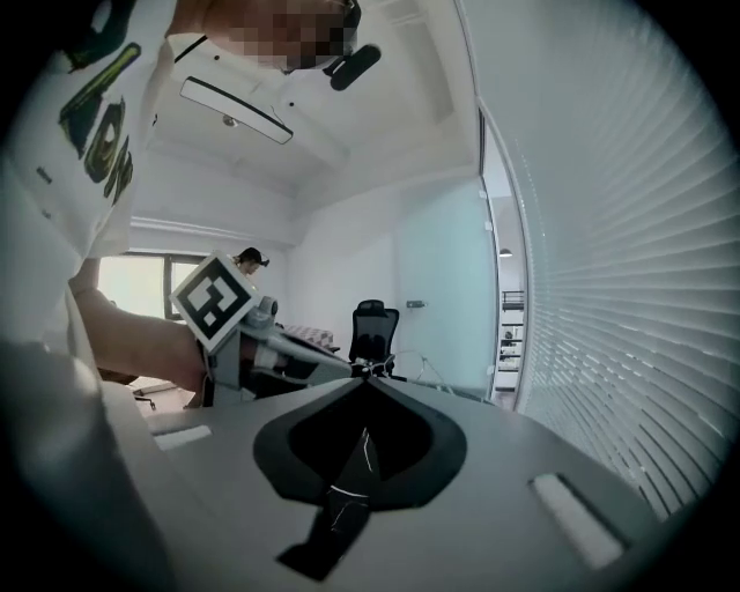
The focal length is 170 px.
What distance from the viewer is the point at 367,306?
5.933 feet

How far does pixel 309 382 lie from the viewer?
0.16 metres

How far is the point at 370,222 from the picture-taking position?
2.15 m

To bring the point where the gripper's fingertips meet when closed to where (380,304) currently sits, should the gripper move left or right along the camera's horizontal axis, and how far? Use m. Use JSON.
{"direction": "right", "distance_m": 0.120}

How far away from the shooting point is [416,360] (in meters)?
1.84

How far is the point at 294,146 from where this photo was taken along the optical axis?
206.3 cm

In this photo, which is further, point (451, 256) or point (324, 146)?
point (324, 146)

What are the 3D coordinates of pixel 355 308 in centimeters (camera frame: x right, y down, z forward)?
(-18.1, 21.0, 225.1)

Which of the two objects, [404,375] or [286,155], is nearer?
[404,375]

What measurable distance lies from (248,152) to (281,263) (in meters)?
1.93

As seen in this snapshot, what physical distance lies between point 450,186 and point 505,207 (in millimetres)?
867

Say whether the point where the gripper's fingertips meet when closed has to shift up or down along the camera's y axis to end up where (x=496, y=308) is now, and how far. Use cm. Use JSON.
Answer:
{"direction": "down", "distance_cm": 10.3}

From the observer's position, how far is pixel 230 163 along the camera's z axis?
1.96 meters

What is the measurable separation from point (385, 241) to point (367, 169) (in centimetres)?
118.3

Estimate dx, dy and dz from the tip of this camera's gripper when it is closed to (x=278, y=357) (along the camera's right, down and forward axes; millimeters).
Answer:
(-79, 9, 41)

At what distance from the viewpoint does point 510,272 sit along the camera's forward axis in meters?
2.20

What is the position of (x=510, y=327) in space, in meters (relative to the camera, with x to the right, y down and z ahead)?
(1.572, 0.400, 1.620)

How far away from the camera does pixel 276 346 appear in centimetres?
14.5

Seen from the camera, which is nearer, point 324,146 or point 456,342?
point 456,342

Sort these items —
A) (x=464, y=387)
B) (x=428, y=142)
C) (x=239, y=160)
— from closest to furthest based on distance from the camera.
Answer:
1. (x=464, y=387)
2. (x=428, y=142)
3. (x=239, y=160)

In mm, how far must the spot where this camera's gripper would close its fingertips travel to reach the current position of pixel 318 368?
74

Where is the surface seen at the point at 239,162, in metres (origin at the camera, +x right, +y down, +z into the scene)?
(-2.082, -2.085, 2.032)

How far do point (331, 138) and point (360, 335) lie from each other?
2.83 metres

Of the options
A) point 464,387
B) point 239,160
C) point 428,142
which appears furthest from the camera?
point 239,160

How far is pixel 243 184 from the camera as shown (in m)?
2.21

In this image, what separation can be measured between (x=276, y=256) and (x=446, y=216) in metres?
2.74

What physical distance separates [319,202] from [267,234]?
0.98 meters
